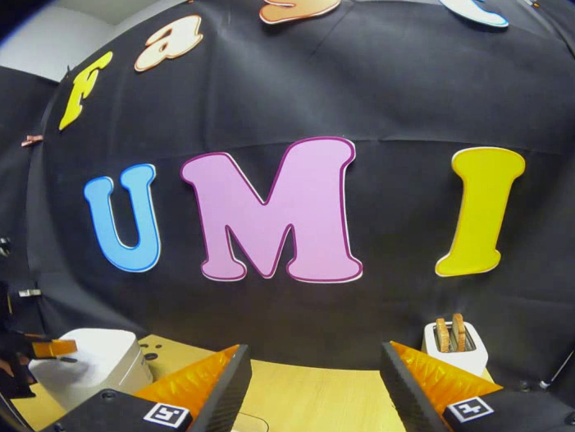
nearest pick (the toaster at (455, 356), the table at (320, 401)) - the toaster
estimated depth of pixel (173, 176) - 55.6 cm
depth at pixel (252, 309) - 58.4 cm
